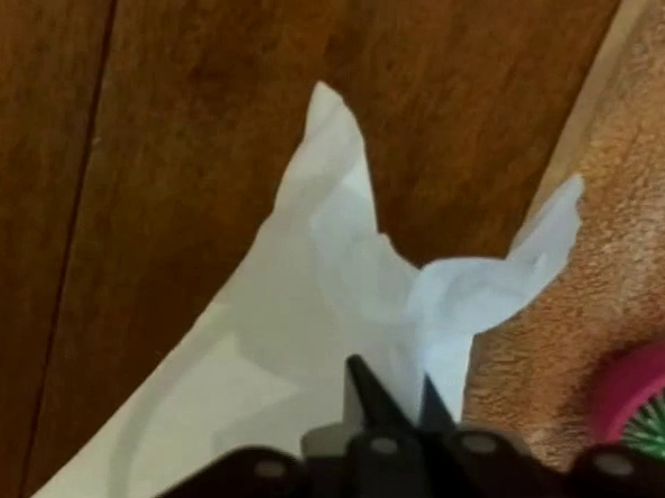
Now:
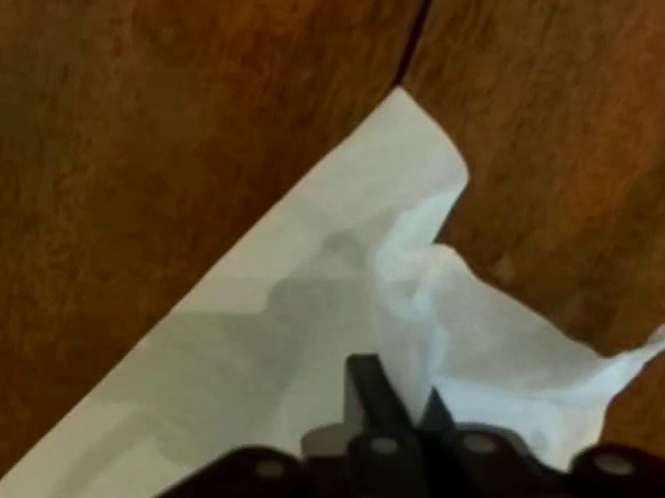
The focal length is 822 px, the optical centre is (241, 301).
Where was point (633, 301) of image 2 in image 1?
[381, 6]
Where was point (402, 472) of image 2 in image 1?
on the gripper
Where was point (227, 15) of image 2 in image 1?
out of view
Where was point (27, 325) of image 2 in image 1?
out of view
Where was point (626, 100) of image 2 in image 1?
out of view
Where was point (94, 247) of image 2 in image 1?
out of view
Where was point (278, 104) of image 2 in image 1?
out of view
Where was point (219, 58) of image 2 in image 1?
out of view
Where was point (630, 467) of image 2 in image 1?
on the gripper
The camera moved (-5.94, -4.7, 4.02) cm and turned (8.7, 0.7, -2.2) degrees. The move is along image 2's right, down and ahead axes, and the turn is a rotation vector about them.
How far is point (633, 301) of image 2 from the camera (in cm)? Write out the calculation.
Match in image 1: (381, 6)
Lens distortion: small
With the camera's turn undone = (381, 6) rotated by (-8.7, -0.7, 2.2) degrees = (374, 146)
Shift in x = 374 − 633 = -259 px
Pixels from centre = 374 − 241 = 133 px
Depth = (focal length × move right − pixels from centre × move ahead) ÷ shift = (822 × (-5.94) − 133 × 4.02) ÷ (-259) = (-4882.68 − 534.66) ÷ (-259) = -5417.34 ÷ (-259) = 20.9 cm
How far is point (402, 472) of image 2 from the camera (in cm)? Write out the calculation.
Match in image 1: it moves with the camera, so can't triangulate
Depth ≈ 12.0 cm
